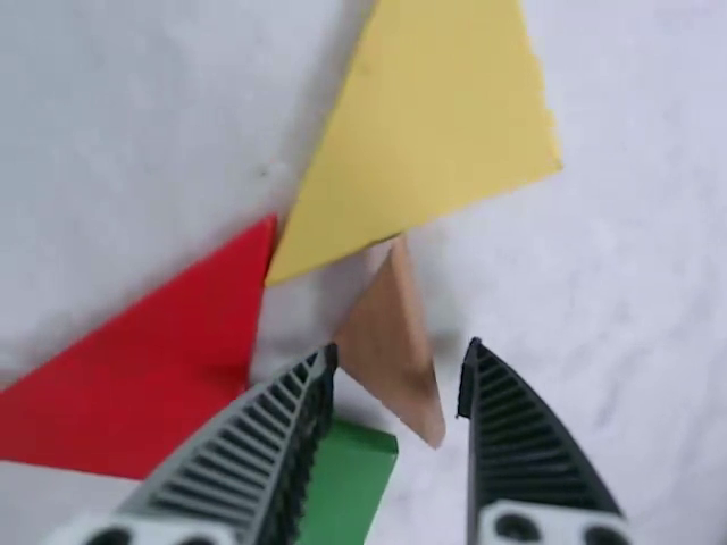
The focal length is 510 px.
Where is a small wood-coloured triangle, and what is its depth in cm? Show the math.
Position in the image: (393, 330)
Endpoints: (339, 359), (427, 341)
Size in pixels = √((427 − 339)² + (359 − 341)²) = 90 px
Actual size ≈ 2.1 cm
Distance = focal length × actual size ÷ size in pixels = 510 × 2.1 ÷ 90 = 11.9 cm
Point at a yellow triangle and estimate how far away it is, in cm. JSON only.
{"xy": [443, 124], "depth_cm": 9.9}
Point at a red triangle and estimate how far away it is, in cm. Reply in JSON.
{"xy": [136, 374], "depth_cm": 10.8}
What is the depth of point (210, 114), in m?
0.104
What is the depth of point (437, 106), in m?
0.098
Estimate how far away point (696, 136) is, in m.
0.112
